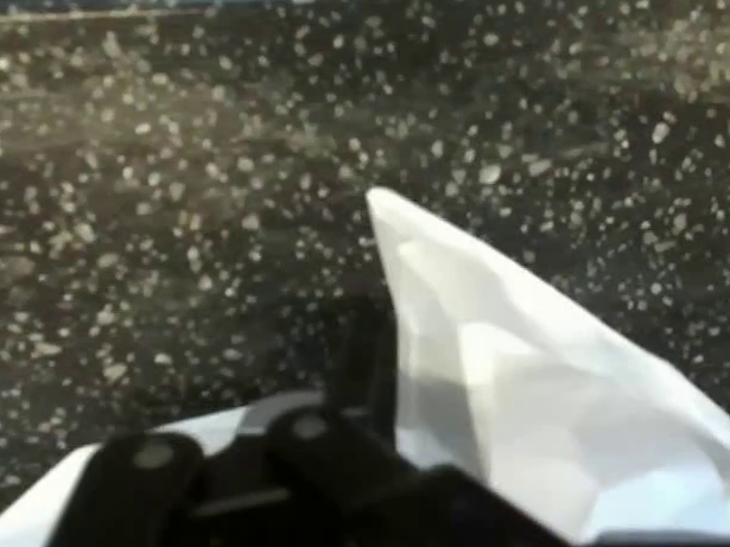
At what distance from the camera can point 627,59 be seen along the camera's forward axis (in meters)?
0.14

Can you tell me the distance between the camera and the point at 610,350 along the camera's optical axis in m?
0.15

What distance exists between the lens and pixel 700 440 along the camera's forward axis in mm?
151

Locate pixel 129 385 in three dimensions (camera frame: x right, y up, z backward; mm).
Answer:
(-43, -20, -168)

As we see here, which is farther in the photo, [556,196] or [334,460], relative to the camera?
[556,196]

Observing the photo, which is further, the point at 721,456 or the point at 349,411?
the point at 721,456

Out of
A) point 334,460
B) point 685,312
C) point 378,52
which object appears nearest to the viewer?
point 334,460

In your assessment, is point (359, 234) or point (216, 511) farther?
point (359, 234)

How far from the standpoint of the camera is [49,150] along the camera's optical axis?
0.15 m

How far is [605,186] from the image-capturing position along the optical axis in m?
0.15

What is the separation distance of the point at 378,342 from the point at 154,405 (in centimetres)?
5.1

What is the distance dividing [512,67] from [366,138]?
2.7 cm

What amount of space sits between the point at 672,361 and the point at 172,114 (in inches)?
4.09

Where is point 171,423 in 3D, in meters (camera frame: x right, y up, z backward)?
(-0.036, -0.028, -0.172)

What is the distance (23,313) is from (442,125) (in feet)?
0.26

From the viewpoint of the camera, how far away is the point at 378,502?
9.5cm

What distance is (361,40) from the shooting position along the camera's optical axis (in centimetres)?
13.9

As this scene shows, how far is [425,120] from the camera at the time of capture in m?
0.14

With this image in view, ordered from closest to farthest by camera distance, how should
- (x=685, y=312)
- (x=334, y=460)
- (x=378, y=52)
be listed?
(x=334, y=460)
(x=378, y=52)
(x=685, y=312)

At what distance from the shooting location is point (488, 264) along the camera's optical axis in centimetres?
14.6

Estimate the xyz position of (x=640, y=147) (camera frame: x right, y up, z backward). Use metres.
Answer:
(0.048, 0.022, -0.147)

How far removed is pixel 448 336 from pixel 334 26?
5.5cm

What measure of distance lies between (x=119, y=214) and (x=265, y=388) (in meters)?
0.04
